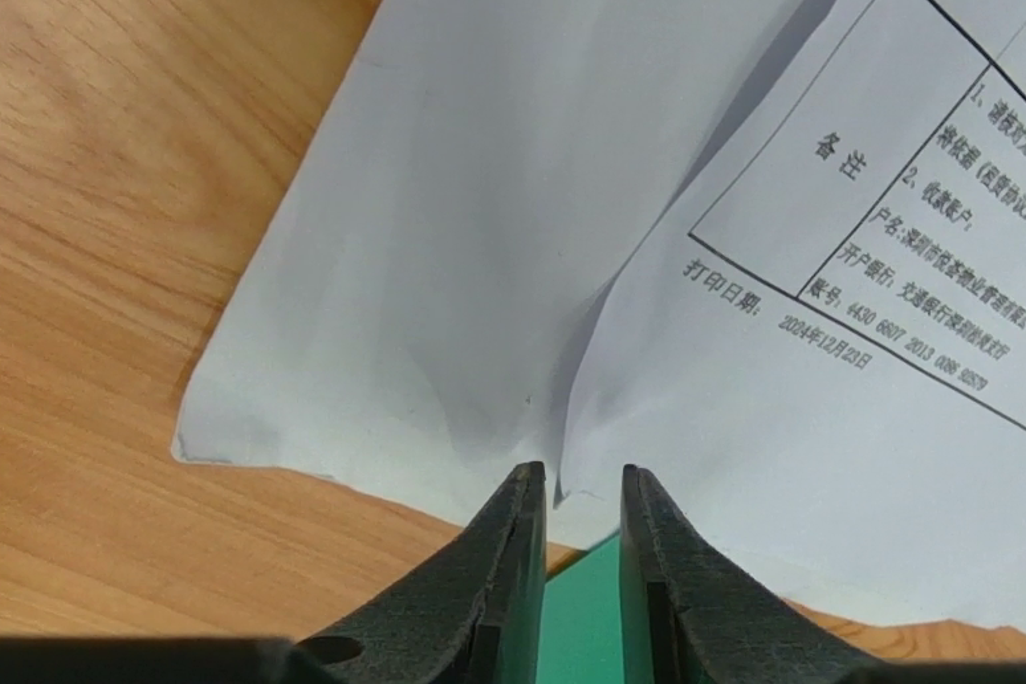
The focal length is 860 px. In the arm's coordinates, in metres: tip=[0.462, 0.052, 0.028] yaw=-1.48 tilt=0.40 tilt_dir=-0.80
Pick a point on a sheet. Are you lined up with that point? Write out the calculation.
Sheet: pixel (1025, 273)
Spot straight below the gripper: (557, 434)
Gap right in the image: about 0.096 m
Gap up in the image: about 0.019 m
Image right, in the arm's axes = (cos(yaw), sin(yaw)) = (cos(-1.48), sin(-1.48)) = (0.091, -0.996)
Image up, in the arm's axes = (-sin(yaw), cos(yaw)) = (0.996, 0.091)
Move = gap right * image right + gap up * image up = 0.096 * (0.091, -0.996) + 0.019 * (0.996, 0.091) = (0.028, -0.094) m
Goal = tip + move = (0.462, 0.052) + (0.028, -0.094) = (0.490, -0.042) m
Length of the move = sqrt(0.028^2 + (-0.094)^2) = 0.098 m
Lined up (within 0.02 m)? 0.098 >= 0.02, so no
